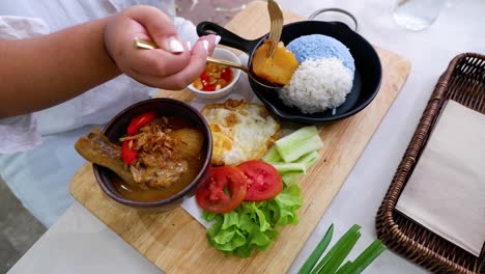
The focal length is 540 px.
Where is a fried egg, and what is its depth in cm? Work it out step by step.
Pixel: (239, 131)
Opposite edges: (209, 127), (279, 136)
Size in pixels = √((279 - 209)² + (136 - 127)²) = 71 px
Real size ≈ 9.2 cm
Distance = focal length × real size / size in pixels = 540 × 9.2 / 71 = 70.0 cm
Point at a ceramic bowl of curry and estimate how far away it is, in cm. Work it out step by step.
Pixel: (159, 156)
Opposite edges: (119, 202), (194, 108)
Size in pixels = √((194 - 119)² + (202 - 108)²) = 120 px
Real size ≈ 14.3 cm
Distance = focal length × real size / size in pixels = 540 × 14.3 / 120 = 64.3 cm
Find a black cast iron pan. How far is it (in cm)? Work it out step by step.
Pixel: (301, 29)
Opposite edges: (199, 35), (379, 85)
Size in pixels = √((379 - 199)² + (85 - 35)²) = 187 px
Real size ≈ 25.8 cm
Distance = focal length × real size / size in pixels = 540 × 25.8 / 187 = 74.5 cm
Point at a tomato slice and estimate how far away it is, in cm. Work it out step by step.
Pixel: (222, 190)
Opposite edges: (200, 207), (243, 174)
Size in pixels = √((243 - 200)² + (207 - 174)²) = 54 px
Real size ≈ 6.4 cm
Distance = focal length × real size / size in pixels = 540 × 6.4 / 54 = 64.0 cm
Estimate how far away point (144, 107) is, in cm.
66.9
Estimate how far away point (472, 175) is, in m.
0.626
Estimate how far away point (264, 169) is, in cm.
66.1
